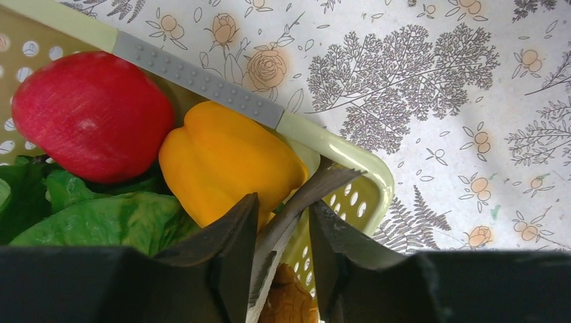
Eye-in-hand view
Q1. For the log: distance between the spot at pixel (408, 168) and the red fruit at (91, 114)?
A1. 8.0 inches

Q2. Where along the depth axis is the red fruit at (91, 114), counting from the camera?
A2. 5.4 inches

Q3. Distance of the spot at pixel (501, 184) relative to the pepper at (229, 158)?
A3. 8.2 inches

Q4. need distance the spot at pixel (17, 62) to the spot at pixel (329, 250)
A4. 6.8 inches

Q5. closer to camera: the spot at pixel (329, 250) or the pepper at (229, 158)?
A5. The spot at pixel (329, 250)

Q6. Which has the lower depth value, the spot at pixel (501, 184) or the spot at pixel (17, 62)?
A6. The spot at pixel (17, 62)

Q7. What's the z-distance of the spot at pixel (419, 93) from the camera?
A7. 8.1 inches

